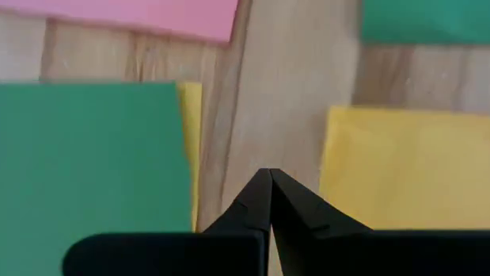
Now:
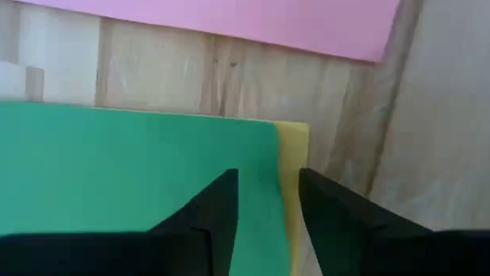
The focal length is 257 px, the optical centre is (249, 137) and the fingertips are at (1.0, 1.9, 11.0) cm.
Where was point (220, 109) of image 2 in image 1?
[139, 79]
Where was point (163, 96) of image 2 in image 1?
[96, 71]
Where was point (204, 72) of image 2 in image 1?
[127, 55]
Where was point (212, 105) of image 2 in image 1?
[133, 76]
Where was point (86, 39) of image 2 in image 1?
[32, 34]
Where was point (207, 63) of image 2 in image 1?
[129, 50]
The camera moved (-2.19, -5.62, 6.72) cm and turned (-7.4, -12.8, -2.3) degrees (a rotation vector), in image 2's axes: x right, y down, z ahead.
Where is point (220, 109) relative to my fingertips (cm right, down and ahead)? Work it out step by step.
Match in image 1: (139, 79)
Lens distortion: small
Without the rotation = (139, 79) rotated by (7.4, 12.8, 2.3) degrees = (202, 45)
Disparity in y = 45 − 109 = -64 px
Pixels from centre = 45 − 137 = -92 px
Depth = (focal length × move down − pixels from centre × move ahead) / disparity = (257 × (-5.62) − (-92) × 6.72) / (-64) = (-1444.34 − (-618.24)) / (-64) = -826.1 / (-64) = 12.9 cm
Right of the camera = (x − centre x) × depth / focal length = (220 − 249) × 12.9 / 257 = -1.5 cm
Down from the camera = (y − centre y) × depth / focal length = (109 − 137) × 12.9 / 257 = -1.4 cm
From the fingertips = (right, down, depth) − fingertips = (-1.5, -1.4, 12.9) − (1.0, 1.9, 11.0) = (-2.5, -3.3, 1.9) cm
Between the fingers? no
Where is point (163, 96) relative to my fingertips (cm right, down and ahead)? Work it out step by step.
Match in image 1: (96, 71)
Lens distortion: small
Without the rotation = (96, 71) rotated by (7.4, 12.8, 2.3) degrees = (164, 38)
Disparity in y = 38 − 96 = -58 px
Pixels from centre = 38 − 137 = -99 px
Depth = (focal length × move down − pixels from centre × move ahead) / disparity = (257 × (-5.62) − (-99) × 6.72) / (-58) = (-1444.34 − (-665.28)) / (-58) = -779.06 / (-58) = 13.4 cm
Right of the camera = (x − centre x) × depth / focal length = (163 − 249) × 13.4 / 257 = -4.5 cm
Down from the camera = (y − centre y) × depth / focal length = (96 − 137) × 13.4 / 257 = -2.1 cm
From the fingertips = (right, down, depth) − fingertips = (-4.5, -2.1, 13.4) − (1.0, 1.9, 11.0) = (-5.5, -4.0, 2.4) cm
Between the fingers? no
